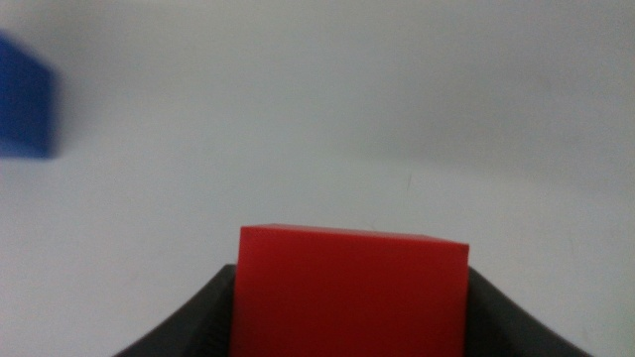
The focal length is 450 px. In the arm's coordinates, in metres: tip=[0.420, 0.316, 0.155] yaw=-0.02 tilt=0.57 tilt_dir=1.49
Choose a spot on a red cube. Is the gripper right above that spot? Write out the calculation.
Red cube: pixel (349, 288)
Going straight down, the gripper lands at: (342, 297)
Error right in the picture ≈ 0.000 m
Error up in the picture ≈ 0.003 m
Picture right, in the arm's axes = (cos(yaw), sin(yaw)) = (cos(-0.02), sin(-0.02)) = (1.000, -0.020)
Picture up, in the arm's axes = (-sin(yaw), cos(yaw)) = (0.020, 1.000)
Move = error right × picture right + error up × picture up = 0.000 × (1.000, -0.020) + 0.003 × (0.020, 1.000) = (0.000, 0.003) m
Target = tip + move = (0.420, 0.316) + (0.000, 0.003) = (0.420, 0.319) m
Length of the move = √(0.000² + 0.003²) = 0.003 m
Lined up (within 0.02 m)? 0.003 < 0.02, so yes
